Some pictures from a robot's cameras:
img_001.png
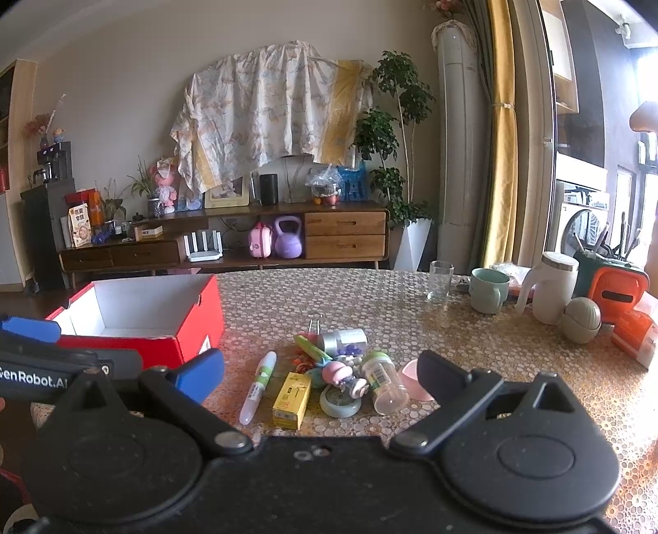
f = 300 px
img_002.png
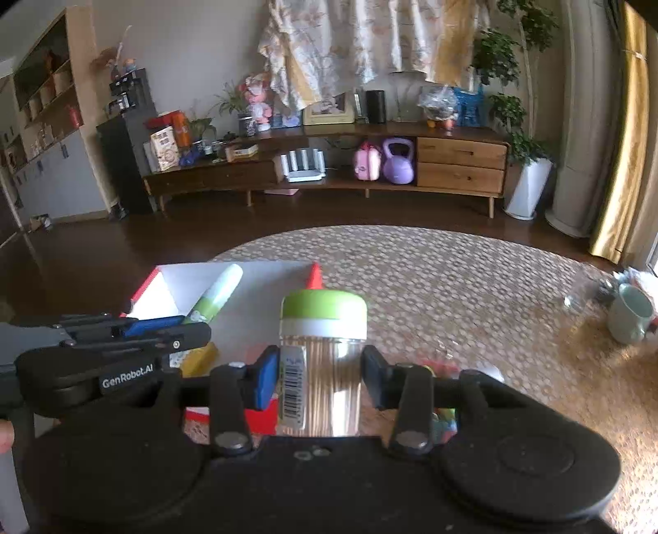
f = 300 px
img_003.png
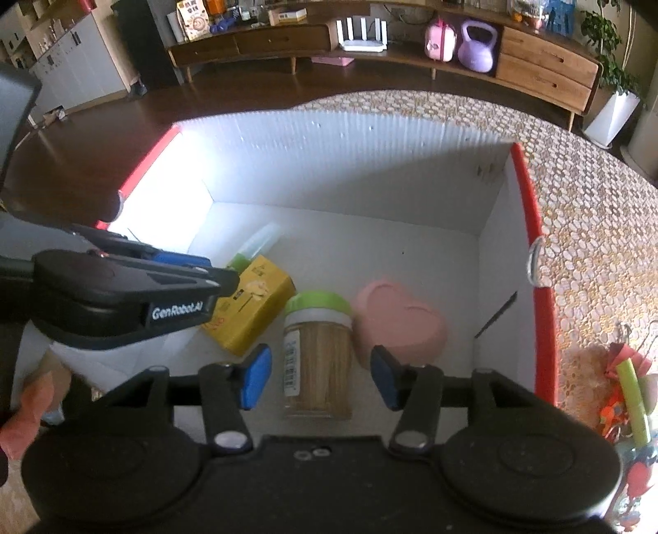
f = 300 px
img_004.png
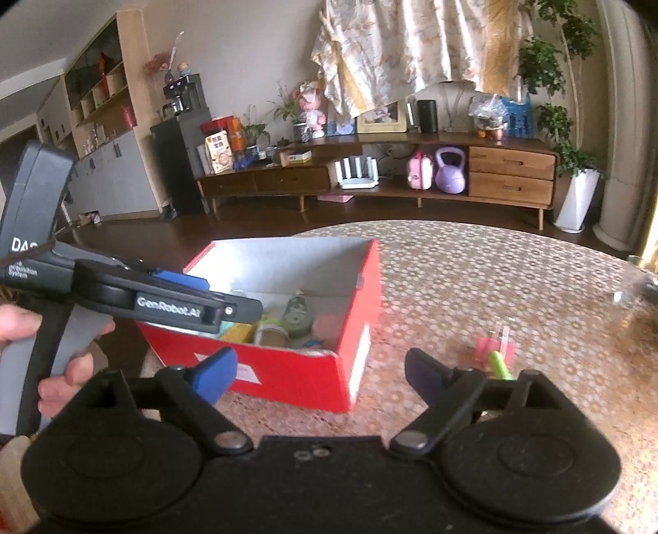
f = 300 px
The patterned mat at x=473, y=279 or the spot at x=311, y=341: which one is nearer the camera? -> spot at x=311, y=341
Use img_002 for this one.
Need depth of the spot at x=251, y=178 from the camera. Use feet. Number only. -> 6.0
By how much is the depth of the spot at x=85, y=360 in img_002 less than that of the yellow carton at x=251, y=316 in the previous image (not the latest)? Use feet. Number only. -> 0.3
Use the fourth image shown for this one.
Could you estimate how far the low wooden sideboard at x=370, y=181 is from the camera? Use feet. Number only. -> 6.0
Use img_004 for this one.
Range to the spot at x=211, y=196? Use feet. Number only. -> 7.5
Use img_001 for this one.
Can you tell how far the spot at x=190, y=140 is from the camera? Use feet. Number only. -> 5.8
